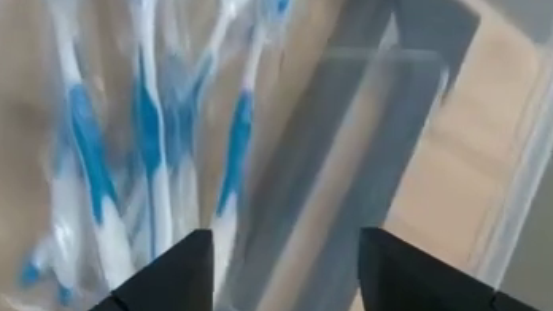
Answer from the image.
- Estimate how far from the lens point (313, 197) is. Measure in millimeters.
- Roughly 293 millimeters
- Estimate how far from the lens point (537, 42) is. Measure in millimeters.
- Roughly 373 millimeters
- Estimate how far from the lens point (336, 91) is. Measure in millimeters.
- Roughly 291 millimeters
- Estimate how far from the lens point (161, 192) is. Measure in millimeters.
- Roughly 221 millimeters
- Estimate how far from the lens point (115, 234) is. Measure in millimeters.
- Roughly 218 millimeters
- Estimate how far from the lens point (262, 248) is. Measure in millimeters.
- Roughly 284 millimeters
